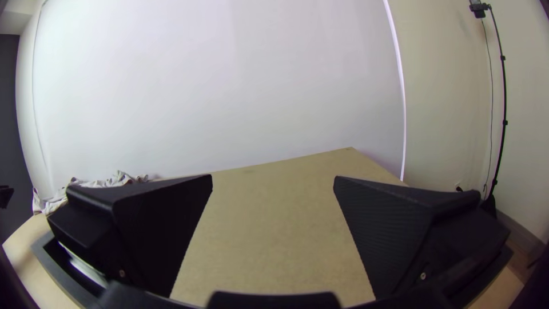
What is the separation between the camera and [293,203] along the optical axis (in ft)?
1.120

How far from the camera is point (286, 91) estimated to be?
578 mm

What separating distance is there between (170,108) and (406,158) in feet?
2.953

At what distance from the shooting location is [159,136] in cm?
56.3

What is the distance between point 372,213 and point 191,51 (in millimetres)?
609

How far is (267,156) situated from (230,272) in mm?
423

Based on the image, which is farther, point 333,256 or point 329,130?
point 329,130

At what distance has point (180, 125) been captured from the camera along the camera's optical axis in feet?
1.853

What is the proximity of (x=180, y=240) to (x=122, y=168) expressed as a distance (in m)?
0.734

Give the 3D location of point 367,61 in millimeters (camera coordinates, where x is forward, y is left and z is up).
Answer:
(584, -319, 235)

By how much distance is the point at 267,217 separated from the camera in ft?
1.029

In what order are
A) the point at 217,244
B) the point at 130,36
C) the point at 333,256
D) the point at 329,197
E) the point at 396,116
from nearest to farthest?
the point at 333,256 < the point at 217,244 < the point at 329,197 < the point at 130,36 < the point at 396,116

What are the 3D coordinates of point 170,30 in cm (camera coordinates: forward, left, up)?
(50.3, 32.8, 31.8)

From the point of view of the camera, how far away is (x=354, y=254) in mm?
194

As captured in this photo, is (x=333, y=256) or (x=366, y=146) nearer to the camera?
(x=333, y=256)

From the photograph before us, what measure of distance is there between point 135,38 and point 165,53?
0.498 ft

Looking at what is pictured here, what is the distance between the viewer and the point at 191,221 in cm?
7.9

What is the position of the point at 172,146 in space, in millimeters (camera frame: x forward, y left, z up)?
(573, 323, -50)

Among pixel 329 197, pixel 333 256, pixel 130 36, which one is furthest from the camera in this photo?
pixel 130 36

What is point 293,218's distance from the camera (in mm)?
297

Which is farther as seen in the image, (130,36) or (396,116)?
(396,116)

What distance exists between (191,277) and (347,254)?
204mm

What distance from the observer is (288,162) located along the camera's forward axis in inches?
21.26
